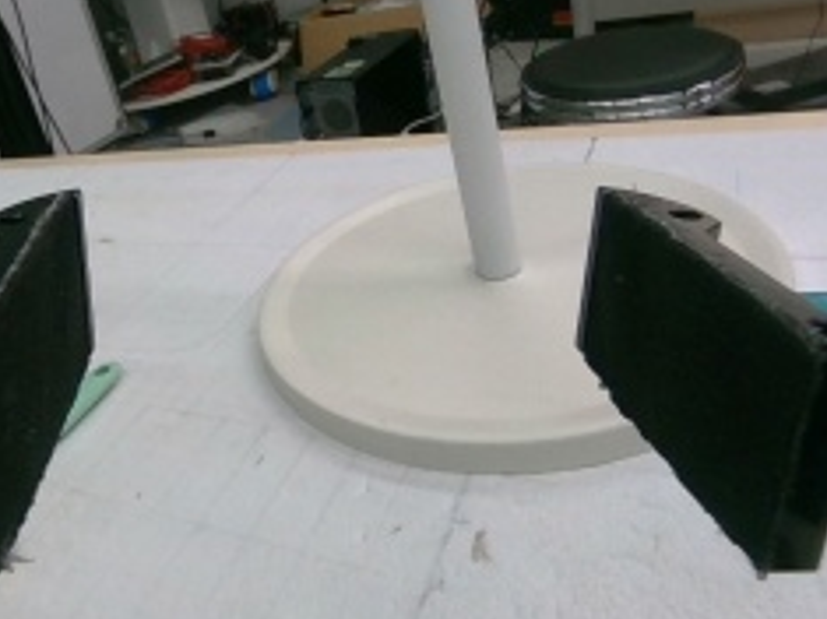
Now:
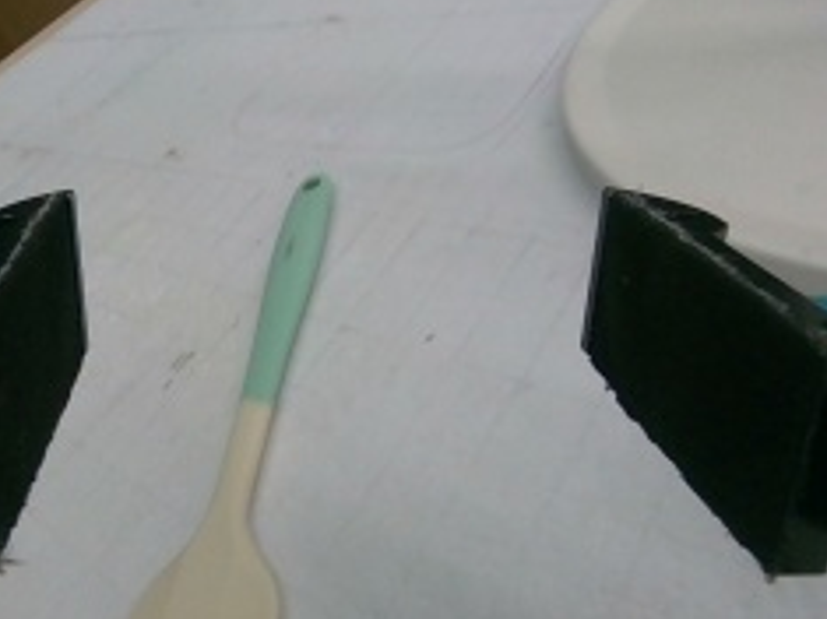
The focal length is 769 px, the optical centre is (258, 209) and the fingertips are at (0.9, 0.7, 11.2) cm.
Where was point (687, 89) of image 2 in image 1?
[339, 311]
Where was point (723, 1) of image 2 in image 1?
[372, 251]
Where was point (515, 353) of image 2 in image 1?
[198, 503]
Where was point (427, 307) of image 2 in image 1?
[140, 472]
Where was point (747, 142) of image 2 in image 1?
[366, 350]
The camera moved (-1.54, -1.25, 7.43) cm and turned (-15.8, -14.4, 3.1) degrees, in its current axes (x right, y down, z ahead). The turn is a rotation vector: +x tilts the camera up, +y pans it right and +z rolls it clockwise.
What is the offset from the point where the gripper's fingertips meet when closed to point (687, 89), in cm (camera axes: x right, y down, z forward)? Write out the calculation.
Match in image 1: (339, 311)
Lens distortion: small
Corrected for the turn = (339, 311) rotated by (15.8, 14.4, -3.1) degrees = (546, 86)
Shift in x = 546 − 687 = -141 px
Pixels from centre = 546 − 258 = 288 px
Depth = (focal length × move right − pixels from centre × move ahead) / shift = (769 × (-1.54) − 288 × 7.43) / (-141) = (-1184.26 − 2139.84) / (-141) = -3324.1 / (-141) = 23.6 cm
Right of the camera = (x − centre x) × depth / focal length = (687 − 258) × 23.6 / 769 = 13.2 cm
Down from the camera = (y − centre y) × depth / focal length = (89 − 209) × 23.6 / 769 = -3.7 cm
Offset = (right, down, depth) − fingertips = (13.2, -3.7, 23.6) − (0.9, 0.7, 11.2) = (12.3, -4.4, 12.4) cm
Between the fingers? no
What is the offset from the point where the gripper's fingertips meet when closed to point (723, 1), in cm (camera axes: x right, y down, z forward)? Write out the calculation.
Match in image 1: (372, 251)
Lens distortion: small
Corrected for the turn = (372, 251) rotated by (15.8, 14.4, -3.1) degrees = (585, 17)
Shift in x = 585 − 723 = -138 px
Pixels from centre = 585 − 258 = 327 px
Depth = (focal length × move right − pixels from centre × move ahead) / shift = (769 × (-1.54) − 327 × 7.43) / (-138) = (-1184.26 − 2429.61) / (-138) = -3613.87 / (-138) = 26.2 cm
Right of the camera ≈ 16.0 cm
Down from the camera ≈ -7.2 cm
Offset = (right, down, depth) − fingertips = (16.0, -7.2, 26.2) − (0.9, 0.7, 11.2) = (15.1, -7.9, 15.0) cm
Between the fingers? no
